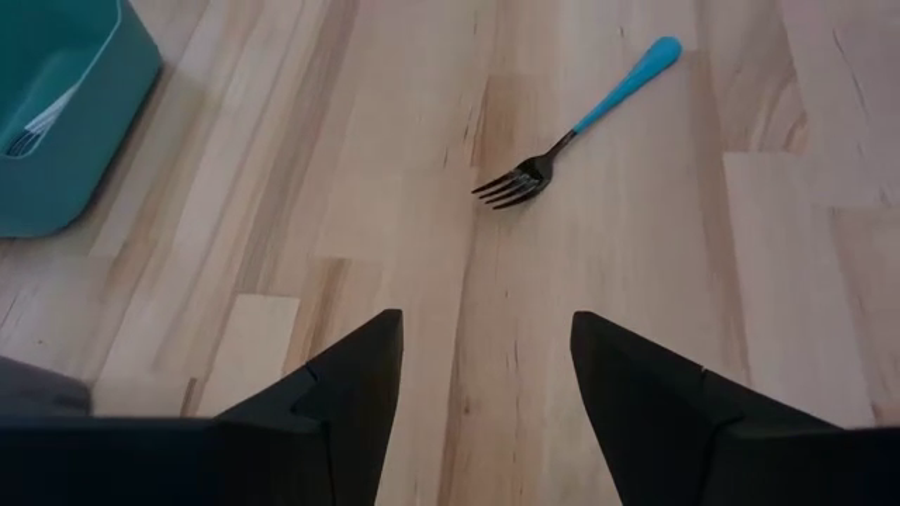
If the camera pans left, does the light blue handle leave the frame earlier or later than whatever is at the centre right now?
earlier
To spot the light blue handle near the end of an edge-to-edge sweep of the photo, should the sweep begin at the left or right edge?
left
